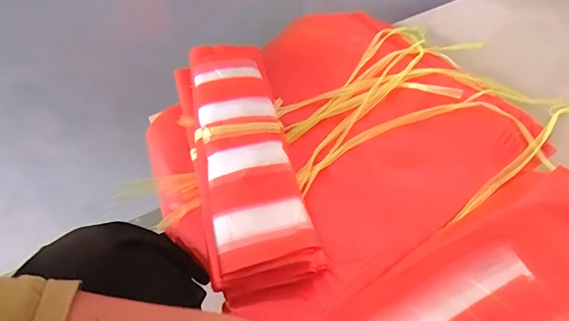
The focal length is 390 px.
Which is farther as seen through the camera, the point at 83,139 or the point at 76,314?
the point at 83,139

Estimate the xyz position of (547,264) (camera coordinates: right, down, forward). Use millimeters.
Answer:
(259, 103, 383)

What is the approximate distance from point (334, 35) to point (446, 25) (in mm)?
202

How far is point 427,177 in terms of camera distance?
491 mm

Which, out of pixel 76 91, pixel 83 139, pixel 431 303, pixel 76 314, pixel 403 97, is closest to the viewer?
pixel 76 314

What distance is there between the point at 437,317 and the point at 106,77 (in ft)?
2.508

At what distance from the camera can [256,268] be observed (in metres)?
0.385

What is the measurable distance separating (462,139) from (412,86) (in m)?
0.106

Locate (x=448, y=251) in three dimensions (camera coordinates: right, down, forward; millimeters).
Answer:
(171, 94, 404)

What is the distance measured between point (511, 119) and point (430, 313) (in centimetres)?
29.2

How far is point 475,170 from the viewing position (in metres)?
0.488

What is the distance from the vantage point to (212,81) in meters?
0.518

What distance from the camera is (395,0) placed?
0.803 meters

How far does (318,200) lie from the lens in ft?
1.568

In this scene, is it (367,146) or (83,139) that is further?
(83,139)

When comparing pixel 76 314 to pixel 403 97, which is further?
pixel 403 97

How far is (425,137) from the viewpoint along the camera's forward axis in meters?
0.506

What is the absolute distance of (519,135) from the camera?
0.508 m

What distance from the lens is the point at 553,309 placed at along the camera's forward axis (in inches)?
14.30

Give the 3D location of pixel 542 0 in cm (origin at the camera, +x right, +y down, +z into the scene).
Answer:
(47.0, -29.2, 71.1)

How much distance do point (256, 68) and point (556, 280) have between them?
41.6 cm

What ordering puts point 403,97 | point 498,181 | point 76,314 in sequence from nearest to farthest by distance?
point 76,314, point 498,181, point 403,97

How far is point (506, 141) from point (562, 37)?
299mm
